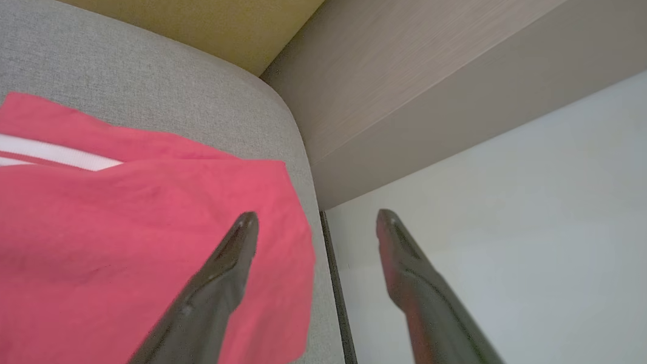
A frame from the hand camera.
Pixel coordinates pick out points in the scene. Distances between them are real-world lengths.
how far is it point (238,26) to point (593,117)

39.4 centimetres

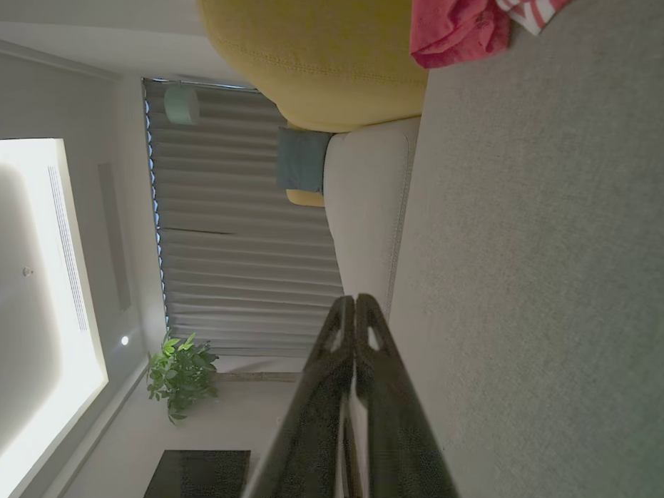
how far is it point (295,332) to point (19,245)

271.1 centimetres

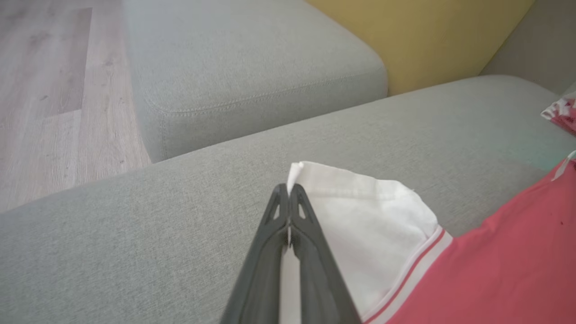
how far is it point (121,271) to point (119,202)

7.5 centimetres

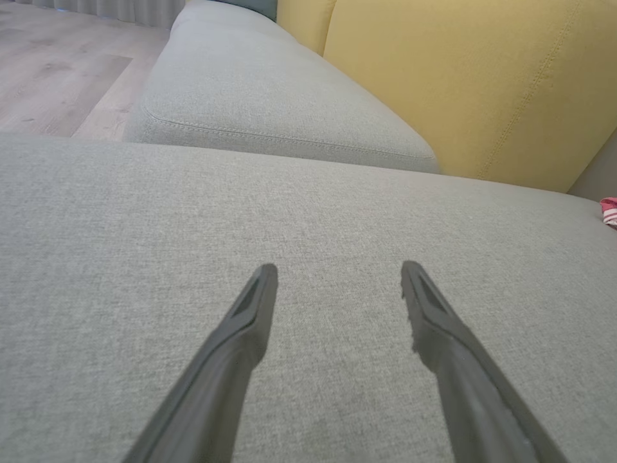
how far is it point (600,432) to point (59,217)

31.4 centimetres

